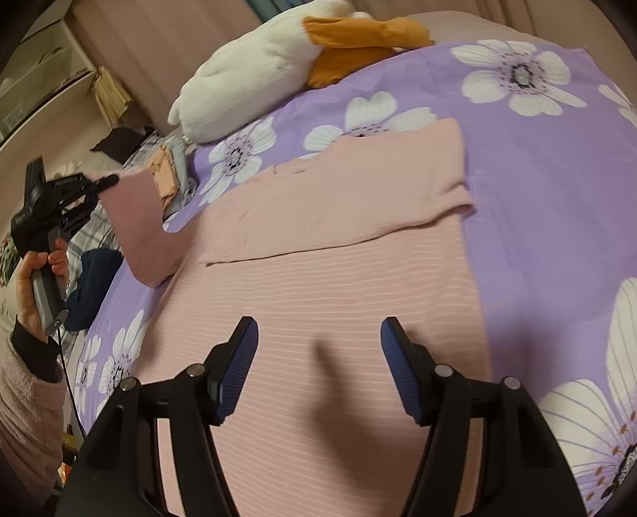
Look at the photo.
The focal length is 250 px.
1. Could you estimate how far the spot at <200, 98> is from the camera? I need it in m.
about 0.423 meters
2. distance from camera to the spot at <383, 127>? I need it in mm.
about 311 millimeters
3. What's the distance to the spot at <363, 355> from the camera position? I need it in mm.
about 144 millimeters
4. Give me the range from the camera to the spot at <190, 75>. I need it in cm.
about 100.4 centimeters
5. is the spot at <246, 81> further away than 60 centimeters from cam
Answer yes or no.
no
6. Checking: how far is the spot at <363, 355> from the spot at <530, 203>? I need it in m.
about 0.177 meters
